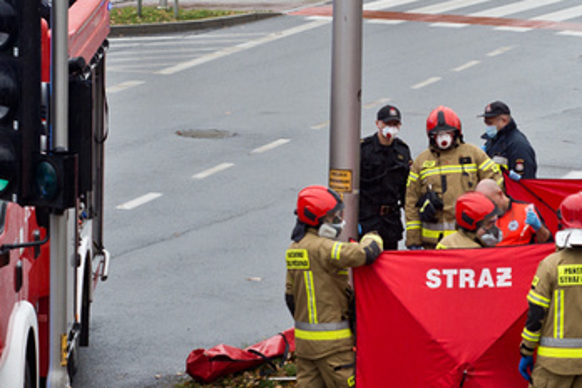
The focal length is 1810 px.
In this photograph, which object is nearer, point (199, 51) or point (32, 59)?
point (32, 59)

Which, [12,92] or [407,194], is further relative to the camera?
[407,194]

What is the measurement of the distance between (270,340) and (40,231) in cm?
290

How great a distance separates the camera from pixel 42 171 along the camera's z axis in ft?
24.7

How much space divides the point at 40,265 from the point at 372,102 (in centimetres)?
1177

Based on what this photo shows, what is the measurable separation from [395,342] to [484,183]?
225cm

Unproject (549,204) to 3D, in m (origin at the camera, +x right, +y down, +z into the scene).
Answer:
(1.84, 0.08, 12.84)

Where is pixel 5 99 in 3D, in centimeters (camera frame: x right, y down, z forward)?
(-120, -40, 765)

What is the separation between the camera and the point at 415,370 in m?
10.00

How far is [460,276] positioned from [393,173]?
3.56 metres

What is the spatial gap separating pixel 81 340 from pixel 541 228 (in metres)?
3.76

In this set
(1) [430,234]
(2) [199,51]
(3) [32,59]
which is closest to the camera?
(3) [32,59]

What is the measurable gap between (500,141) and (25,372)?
4.86 meters

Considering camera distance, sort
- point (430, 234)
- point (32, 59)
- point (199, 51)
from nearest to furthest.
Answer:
point (32, 59)
point (430, 234)
point (199, 51)

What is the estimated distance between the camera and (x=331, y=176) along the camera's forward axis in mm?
11306

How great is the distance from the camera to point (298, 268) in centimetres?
1012

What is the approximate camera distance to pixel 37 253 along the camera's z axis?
10981 millimetres

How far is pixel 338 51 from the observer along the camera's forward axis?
11262 millimetres

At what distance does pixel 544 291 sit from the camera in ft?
31.3

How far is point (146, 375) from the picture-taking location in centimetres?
1272

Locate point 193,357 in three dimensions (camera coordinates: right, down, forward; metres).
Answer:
(-0.66, 1.09, 12.22)

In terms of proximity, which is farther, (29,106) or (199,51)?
(199,51)

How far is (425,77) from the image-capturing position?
79.8 ft
